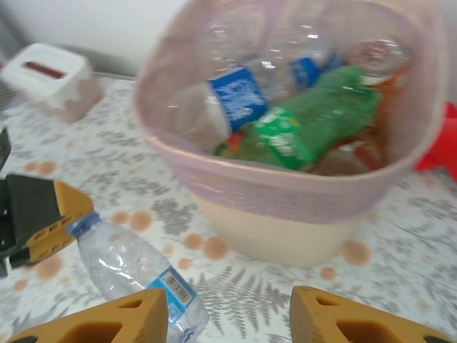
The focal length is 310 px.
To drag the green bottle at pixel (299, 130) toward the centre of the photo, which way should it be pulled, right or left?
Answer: left
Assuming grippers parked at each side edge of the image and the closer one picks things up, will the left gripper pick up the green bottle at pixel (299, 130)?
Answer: no
